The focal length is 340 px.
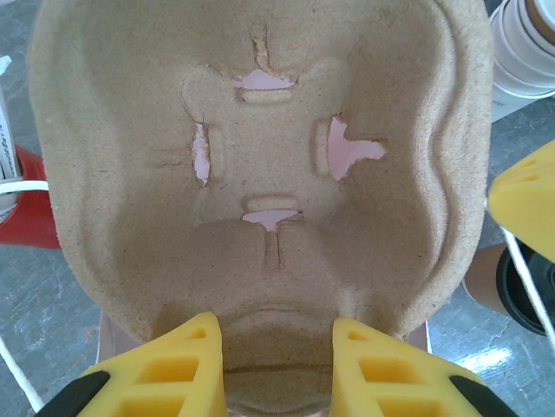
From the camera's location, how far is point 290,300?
90mm

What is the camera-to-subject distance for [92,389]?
5.8 cm

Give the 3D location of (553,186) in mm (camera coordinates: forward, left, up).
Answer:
(105, -87, 7)

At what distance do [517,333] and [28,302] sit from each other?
20.95 inches

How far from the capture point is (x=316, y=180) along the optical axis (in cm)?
11.5

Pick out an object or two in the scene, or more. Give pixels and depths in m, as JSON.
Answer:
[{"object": "pulp cup carrier", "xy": [260, 130], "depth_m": 0.110}]

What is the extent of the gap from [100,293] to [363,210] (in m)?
0.077

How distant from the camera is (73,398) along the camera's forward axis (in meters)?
0.056

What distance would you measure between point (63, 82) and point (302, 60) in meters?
0.064

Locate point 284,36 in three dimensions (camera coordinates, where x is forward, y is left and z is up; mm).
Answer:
(96, -3, 49)

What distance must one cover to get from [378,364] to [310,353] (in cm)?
2.0

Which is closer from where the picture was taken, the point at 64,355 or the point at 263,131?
the point at 263,131

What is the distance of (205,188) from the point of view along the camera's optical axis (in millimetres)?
113

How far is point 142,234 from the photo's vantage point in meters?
0.095

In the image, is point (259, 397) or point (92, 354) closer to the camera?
point (259, 397)

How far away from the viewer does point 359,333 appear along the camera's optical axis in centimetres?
8.0

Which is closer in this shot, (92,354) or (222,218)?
(222,218)

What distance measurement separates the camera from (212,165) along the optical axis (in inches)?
4.39
